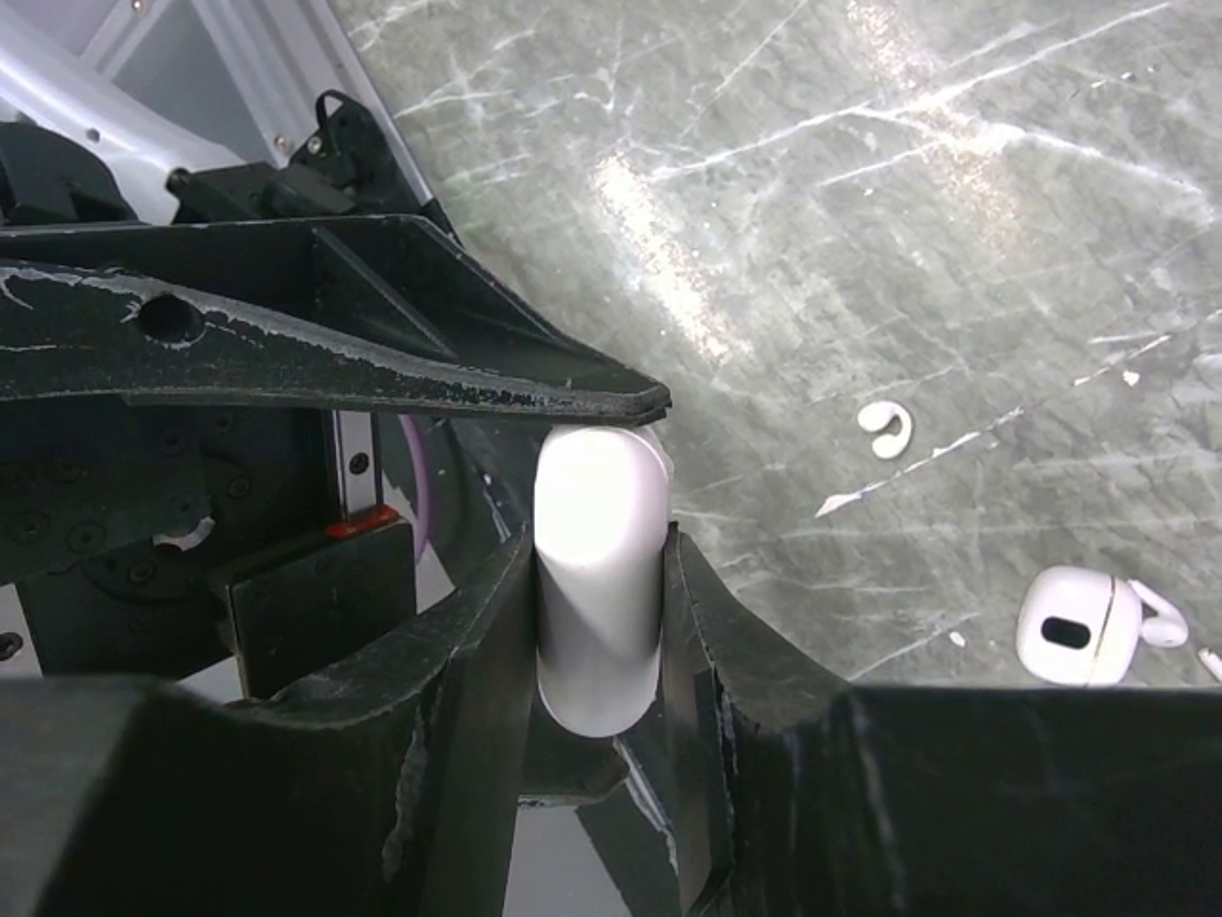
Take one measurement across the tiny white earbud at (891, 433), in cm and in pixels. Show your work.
True size ≈ 2.8 cm
Edges: (874, 401), (902, 453)
Apparent size = sqrt((902 - 874)^2 + (453 - 401)^2) = 59 px
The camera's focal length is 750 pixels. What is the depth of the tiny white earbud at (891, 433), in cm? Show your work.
Depth = focal length * true size / apparent size = 750 * 2.8 / 59 = 35.6 cm
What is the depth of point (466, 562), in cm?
46.9
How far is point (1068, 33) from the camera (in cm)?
31.9
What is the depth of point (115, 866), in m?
0.03
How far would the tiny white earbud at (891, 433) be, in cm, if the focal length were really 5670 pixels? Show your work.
Depth = focal length * true size / apparent size = 5670 * 2.8 / 59 = 269.1 cm
